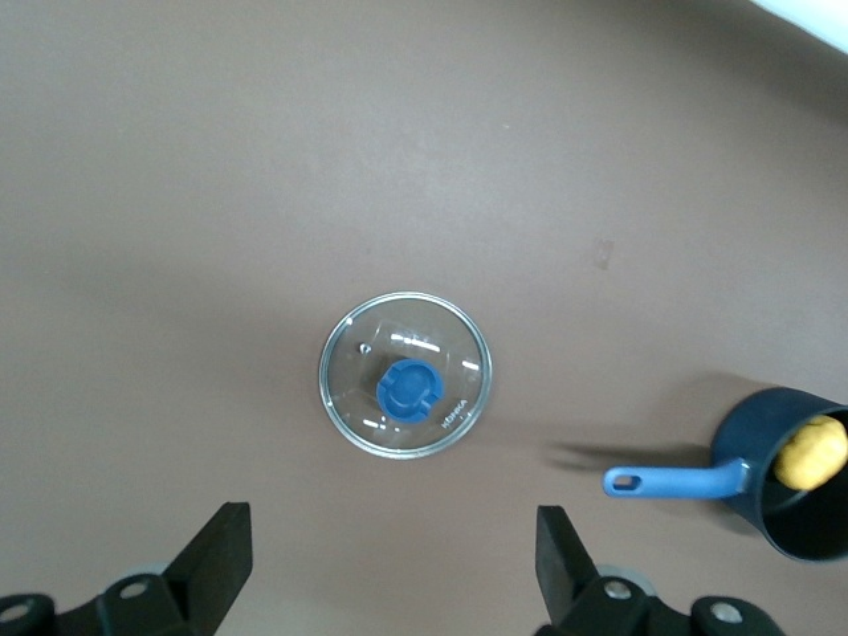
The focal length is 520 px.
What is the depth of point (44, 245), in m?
0.450
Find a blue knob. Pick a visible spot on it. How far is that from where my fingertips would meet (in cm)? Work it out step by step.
Where the fingertips would meet: pixel (395, 518), depth ≈ 16.4 cm
Blue knob: pixel (411, 387), depth ≈ 47.1 cm
Ahead = object depth - fingertip depth = 47.1 - 16.4 = 30.7 cm
Right of the fingertips ≈ -0.5 cm
Down from the fingertips ≈ -0.4 cm
Distance = sqrt(ahead^2 + right^2 + down^2) = sqrt(30.7^2 + (-0.5)^2 + (-0.4)^2) = 30.7 cm
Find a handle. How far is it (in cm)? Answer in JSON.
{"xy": [717, 482], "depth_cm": 47.8}
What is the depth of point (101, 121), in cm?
44.1
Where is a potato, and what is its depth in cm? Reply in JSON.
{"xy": [814, 456], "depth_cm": 54.1}
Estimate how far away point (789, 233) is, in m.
0.547
